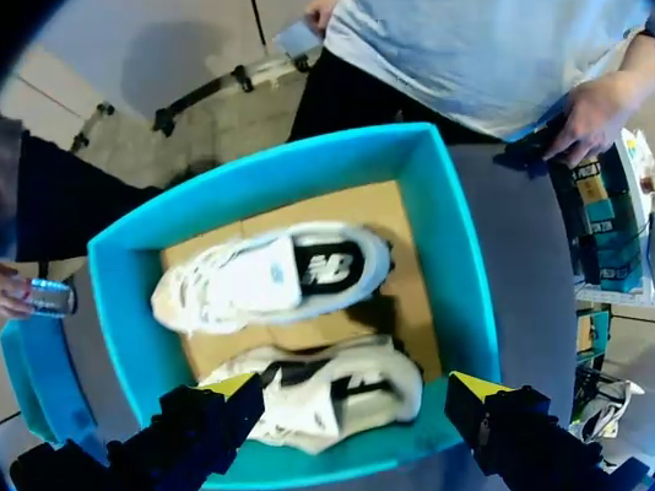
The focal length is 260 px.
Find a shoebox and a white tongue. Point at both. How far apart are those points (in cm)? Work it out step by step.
Shoebox: pixel (266, 182), depth ~ 22.6 cm
White tongue: pixel (260, 281), depth ~ 21.3 cm
Difference across the image ~ 9.6 cm
Depth difference = 22.6 - 21.3 = 1.3 cm
Distance = sqrt(difference across the image**2 + depth difference**2) = sqrt(9.6**2 + 1.3**2) = 9.7 cm
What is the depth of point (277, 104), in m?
1.05
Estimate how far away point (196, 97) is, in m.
1.00
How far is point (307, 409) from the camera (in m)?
0.22
